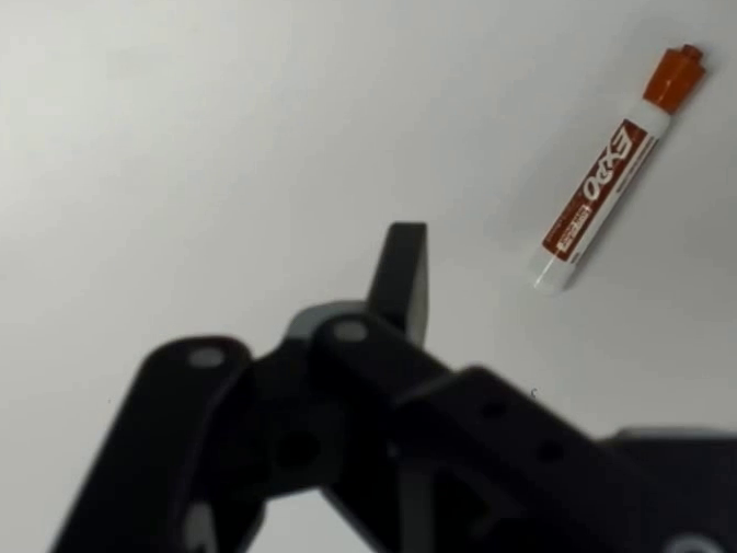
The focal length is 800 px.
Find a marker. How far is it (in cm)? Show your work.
Pixel: (680, 69)
Opposite edges: (538, 287), (695, 47)
Span in the image = √((695 − 538)² + (287 − 47)²) = 287 px
True span ≈ 12.5 cm
Depth = focal length × true span ÷ span in the image = 800 × 12.5 ÷ 287 = 34.8 cm
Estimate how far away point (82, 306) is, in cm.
36.6
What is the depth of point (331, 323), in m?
0.115
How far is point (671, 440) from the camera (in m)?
0.097
